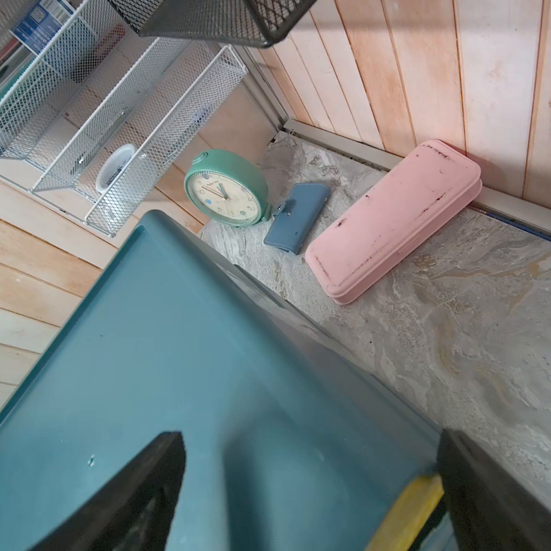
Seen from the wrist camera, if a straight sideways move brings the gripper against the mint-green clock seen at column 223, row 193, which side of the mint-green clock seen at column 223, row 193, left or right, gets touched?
right

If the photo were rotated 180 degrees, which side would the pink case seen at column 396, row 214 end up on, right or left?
left

